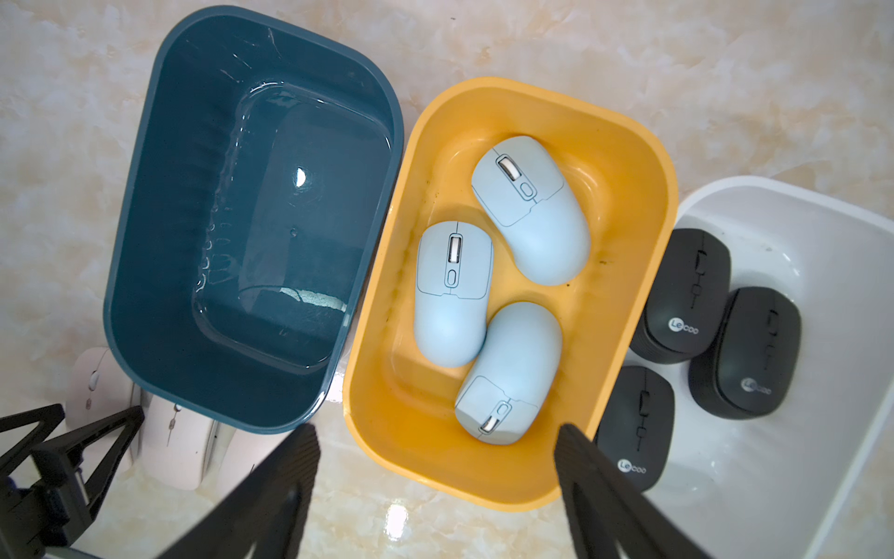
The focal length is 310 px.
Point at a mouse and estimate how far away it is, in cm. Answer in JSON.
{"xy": [519, 185], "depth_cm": 21.5}
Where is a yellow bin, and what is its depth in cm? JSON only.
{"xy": [610, 156], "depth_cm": 21.0}
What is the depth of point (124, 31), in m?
0.256
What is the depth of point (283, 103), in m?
0.248
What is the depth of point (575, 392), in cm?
22.0
